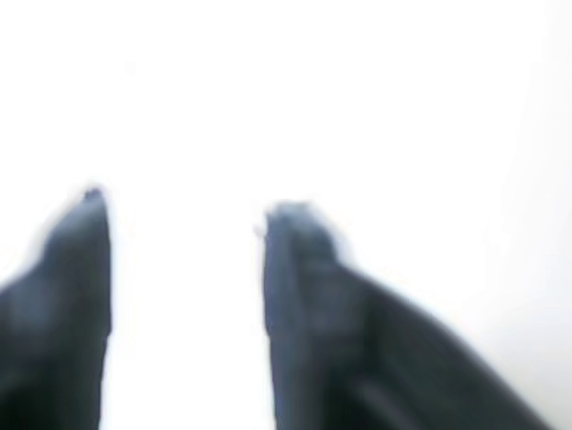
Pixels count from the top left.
Depth to the point at (4, 15), please. Answer in millimeters.
245 millimeters.
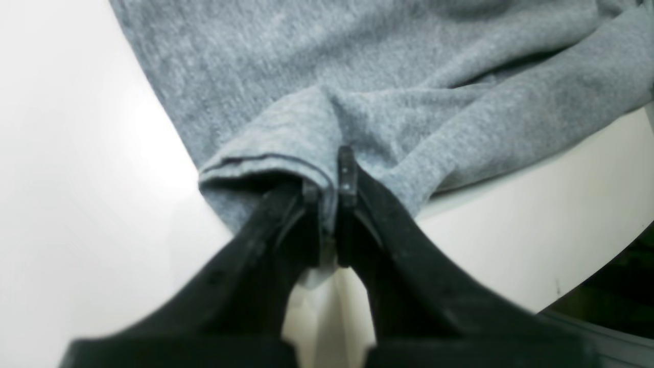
Depth to the point at (420, 139), please. Answer in millimeters.
154 millimeters.
